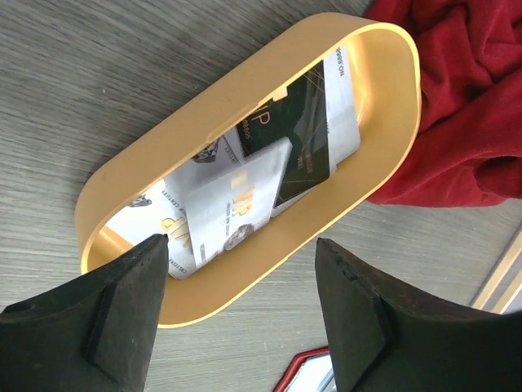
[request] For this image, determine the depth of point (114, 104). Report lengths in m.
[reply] approximately 0.156 m
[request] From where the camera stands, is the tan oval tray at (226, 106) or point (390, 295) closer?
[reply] point (390, 295)
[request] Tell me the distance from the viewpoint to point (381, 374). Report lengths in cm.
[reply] approximately 7.7 cm
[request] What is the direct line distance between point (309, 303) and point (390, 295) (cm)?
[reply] approximately 28.0 cm
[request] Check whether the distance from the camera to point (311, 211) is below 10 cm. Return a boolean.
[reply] false
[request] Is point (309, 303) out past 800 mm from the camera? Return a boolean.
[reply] false
